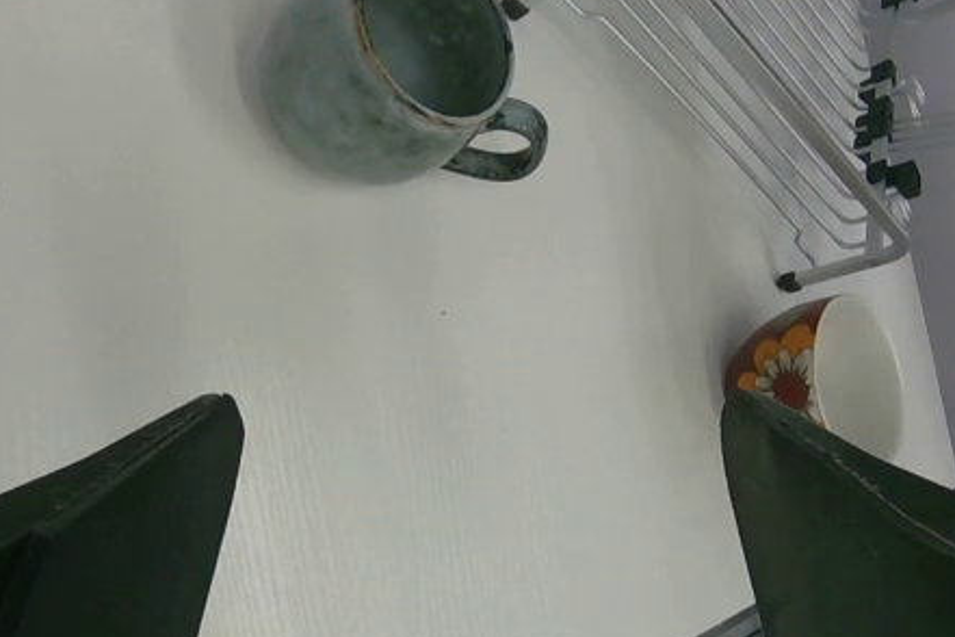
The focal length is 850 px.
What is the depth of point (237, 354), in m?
0.353
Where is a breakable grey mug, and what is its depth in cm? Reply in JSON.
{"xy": [362, 113], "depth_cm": 32.7}
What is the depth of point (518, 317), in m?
0.456
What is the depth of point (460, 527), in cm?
40.9
